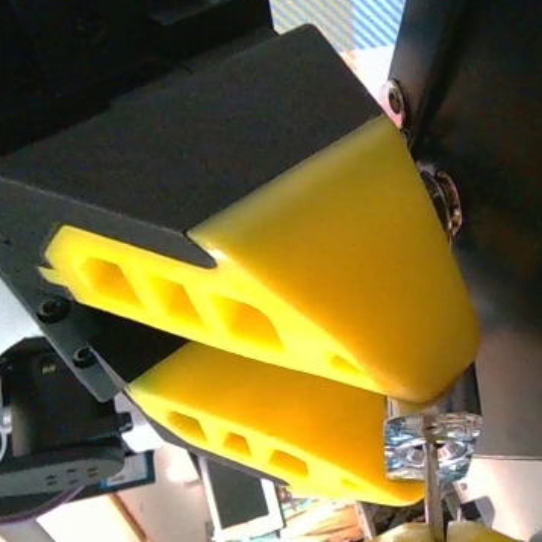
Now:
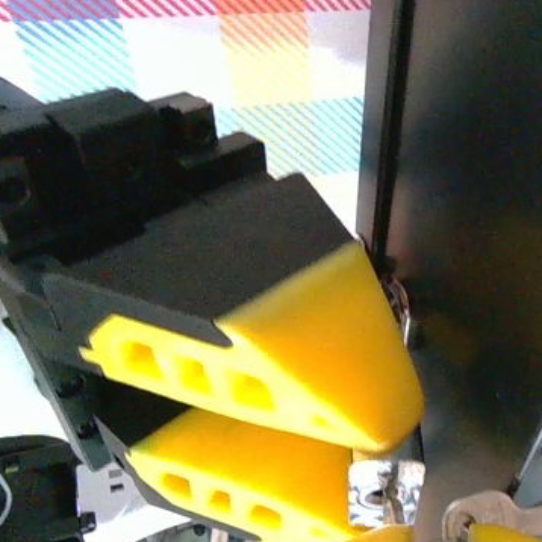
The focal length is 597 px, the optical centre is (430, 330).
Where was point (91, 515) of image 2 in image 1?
[127, 415]
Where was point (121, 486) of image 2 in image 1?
hidden
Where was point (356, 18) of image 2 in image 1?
out of view
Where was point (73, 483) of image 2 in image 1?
hidden
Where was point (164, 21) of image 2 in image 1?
out of view
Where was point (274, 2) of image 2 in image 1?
out of view
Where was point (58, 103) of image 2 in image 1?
out of view
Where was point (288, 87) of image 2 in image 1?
out of view
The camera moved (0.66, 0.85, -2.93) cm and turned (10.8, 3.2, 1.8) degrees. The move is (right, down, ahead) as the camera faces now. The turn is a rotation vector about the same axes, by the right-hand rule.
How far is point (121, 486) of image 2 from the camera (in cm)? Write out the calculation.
In image 1: hidden, so can't triangulate
Depth ≈ 40.3 cm
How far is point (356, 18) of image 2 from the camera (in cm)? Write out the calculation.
In image 1: out of view, so can't triangulate
Depth ≈ 63.3 cm
